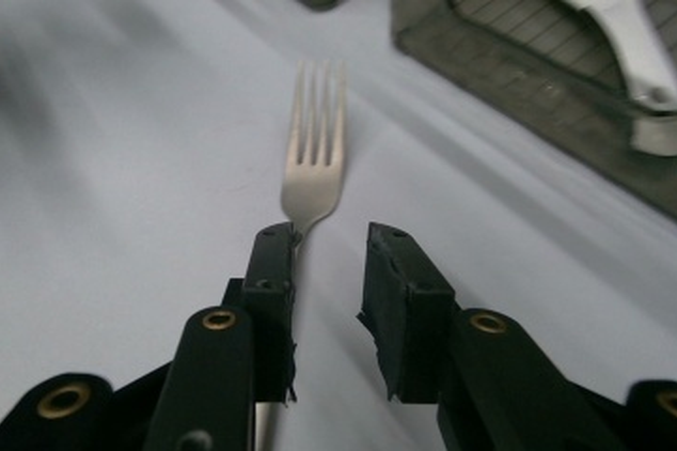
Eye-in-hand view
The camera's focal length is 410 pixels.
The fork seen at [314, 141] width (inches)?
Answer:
1.0 in
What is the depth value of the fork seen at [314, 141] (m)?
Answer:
0.175 m
